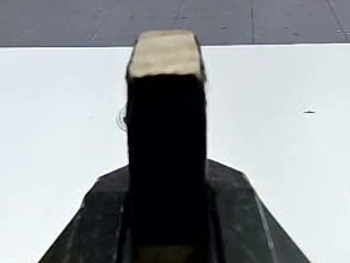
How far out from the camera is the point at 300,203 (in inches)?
9.33

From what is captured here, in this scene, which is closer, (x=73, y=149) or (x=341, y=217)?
(x=341, y=217)

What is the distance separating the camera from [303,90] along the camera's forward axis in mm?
341

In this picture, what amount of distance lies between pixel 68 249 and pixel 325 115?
28.0 centimetres

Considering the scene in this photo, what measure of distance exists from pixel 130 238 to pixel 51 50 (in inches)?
16.20

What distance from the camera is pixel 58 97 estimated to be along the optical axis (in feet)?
1.19

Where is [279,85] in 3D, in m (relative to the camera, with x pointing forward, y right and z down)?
(0.350, 0.091, -0.039)

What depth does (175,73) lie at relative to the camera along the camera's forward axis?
0.06 metres

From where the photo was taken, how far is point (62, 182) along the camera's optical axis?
26.7 centimetres

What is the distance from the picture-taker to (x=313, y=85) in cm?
34.6

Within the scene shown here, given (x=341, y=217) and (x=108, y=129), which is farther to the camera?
(x=108, y=129)

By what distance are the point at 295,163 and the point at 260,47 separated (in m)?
0.18

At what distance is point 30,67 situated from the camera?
41.6 centimetres

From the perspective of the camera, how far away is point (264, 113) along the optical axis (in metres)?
0.32

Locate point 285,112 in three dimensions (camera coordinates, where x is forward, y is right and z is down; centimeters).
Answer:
(31.7, 8.7, -1.5)

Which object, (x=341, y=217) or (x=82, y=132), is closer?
(x=341, y=217)

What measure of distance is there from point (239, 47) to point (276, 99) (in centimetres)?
10.3

